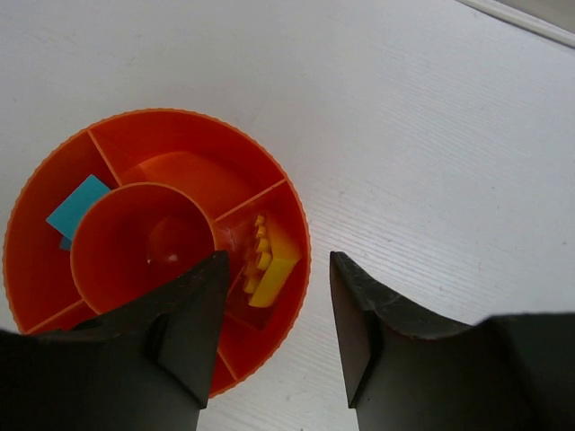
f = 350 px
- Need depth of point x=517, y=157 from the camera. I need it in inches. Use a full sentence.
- The depth of point x=517, y=157 is 11.4 inches.
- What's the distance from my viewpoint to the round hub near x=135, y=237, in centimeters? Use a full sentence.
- Seen from the camera, the round hub near x=135, y=237 lies at a depth of 20.0 centimeters.
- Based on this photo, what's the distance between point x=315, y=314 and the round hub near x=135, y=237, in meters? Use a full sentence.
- As the crow flies, point x=315, y=314 to the round hub near x=135, y=237 is 0.141 meters.
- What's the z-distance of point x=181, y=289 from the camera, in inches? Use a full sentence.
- From the lens, point x=181, y=289 is about 3.9 inches away.
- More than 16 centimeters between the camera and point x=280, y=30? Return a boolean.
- true
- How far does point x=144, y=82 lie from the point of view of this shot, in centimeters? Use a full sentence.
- Relative to the camera, point x=144, y=82 sits at a depth of 27.2 centimeters.
